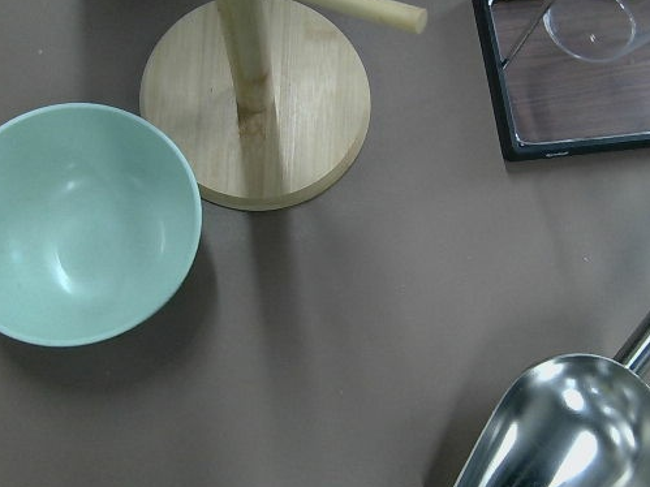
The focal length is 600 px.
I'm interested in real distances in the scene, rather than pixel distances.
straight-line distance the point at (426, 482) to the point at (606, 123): 10 inches
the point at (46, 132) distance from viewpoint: 14 inches
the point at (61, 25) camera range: 16 inches
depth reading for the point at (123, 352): 14 inches
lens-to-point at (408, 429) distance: 14 inches
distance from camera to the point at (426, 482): 14 inches
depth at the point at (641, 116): 16 inches
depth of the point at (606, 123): 16 inches
